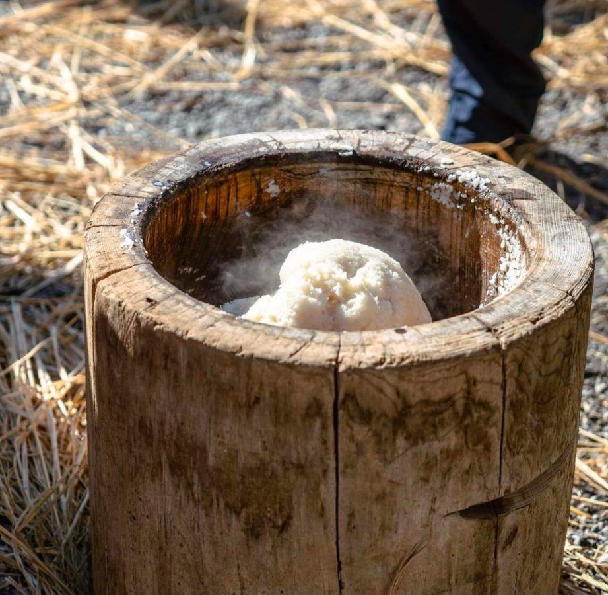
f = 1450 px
Of the surface at x=367, y=405 and the mortar interior @ x=327, y=205, which is a longer way from the camera?
=> The mortar interior @ x=327, y=205
Compute the norm of the vector from the surface at x=392, y=473 to the mortar rim @ x=342, y=347. (Unit: m)
=> 0.12m
How far does the mortar rim @ x=342, y=347 lie from the point of view of this shot? (Unit: m)
=> 1.22m
Find out if the mochi @ x=339, y=291 is farther than 0.7m from the camera
Return a boolean.
=> True
